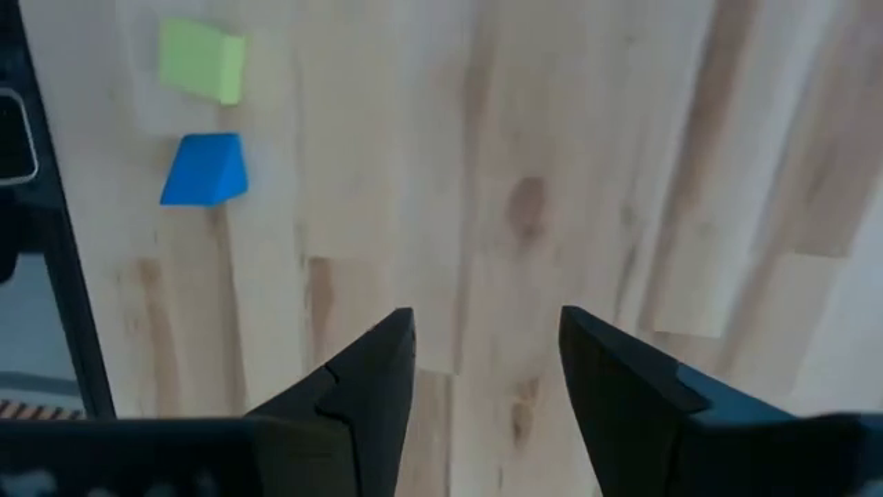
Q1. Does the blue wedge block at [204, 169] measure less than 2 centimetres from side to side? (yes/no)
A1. No.

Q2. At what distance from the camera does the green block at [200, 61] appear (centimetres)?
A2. Somewhere near 21.2 centimetres.

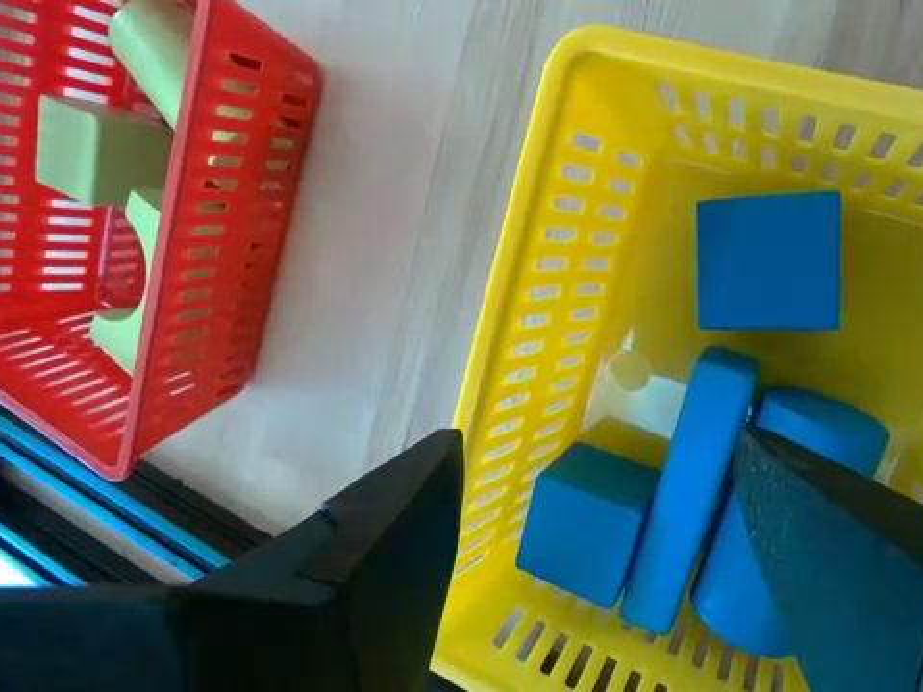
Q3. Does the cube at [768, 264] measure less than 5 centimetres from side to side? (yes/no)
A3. Yes.

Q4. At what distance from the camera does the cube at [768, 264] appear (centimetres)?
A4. Somewhere near 13.6 centimetres.

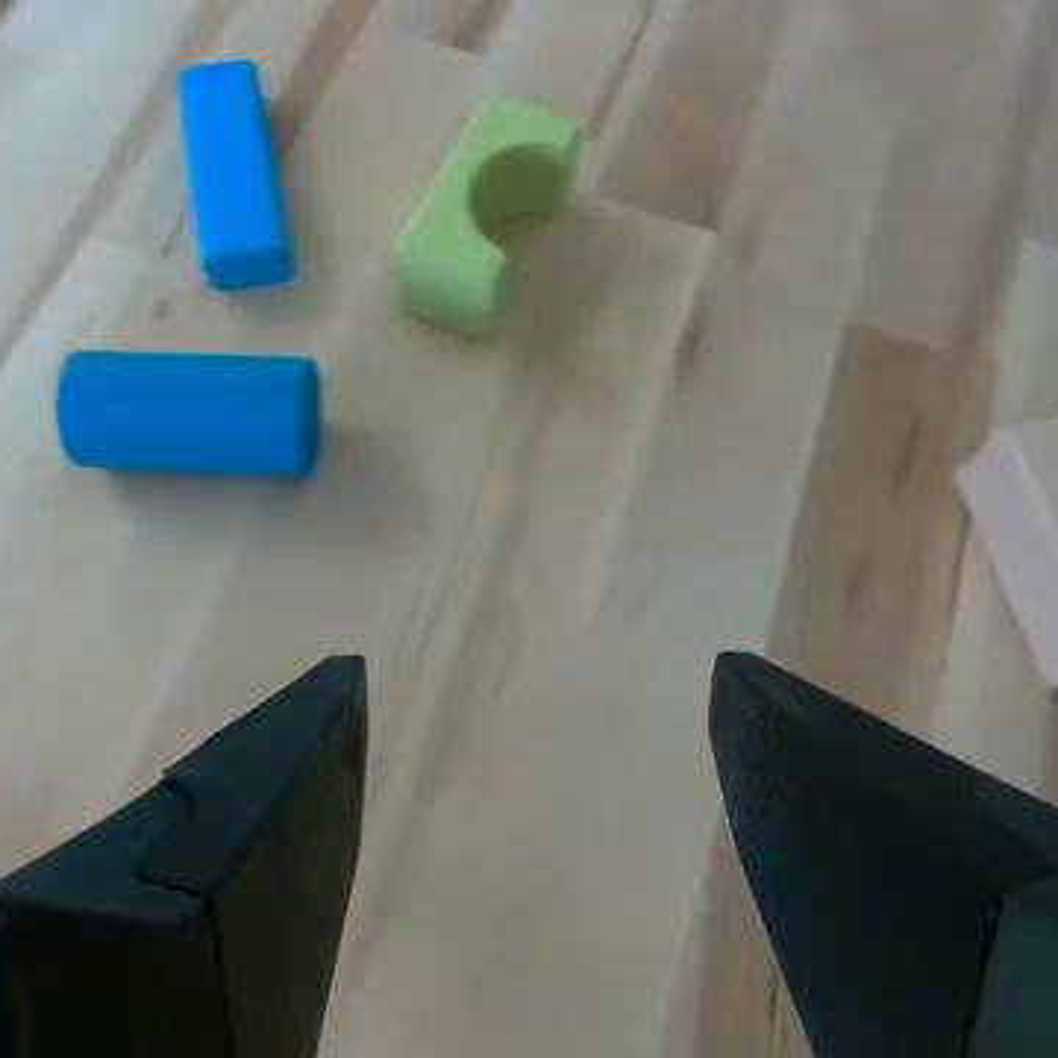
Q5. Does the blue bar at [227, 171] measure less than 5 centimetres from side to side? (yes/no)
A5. Yes.

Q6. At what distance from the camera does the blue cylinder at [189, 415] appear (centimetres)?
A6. Somewhere near 23.6 centimetres.

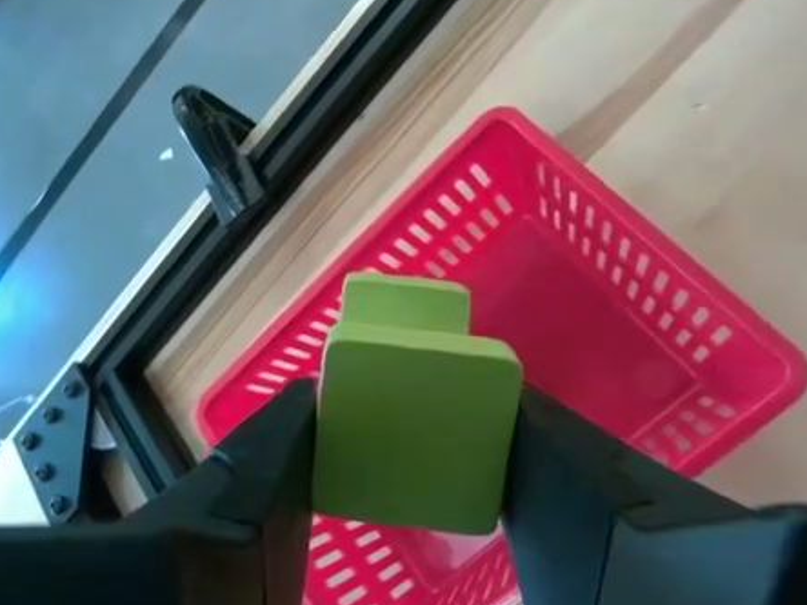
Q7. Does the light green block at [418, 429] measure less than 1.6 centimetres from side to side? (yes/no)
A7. No.

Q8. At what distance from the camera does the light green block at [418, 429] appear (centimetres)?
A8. Somewhere near 8.7 centimetres.

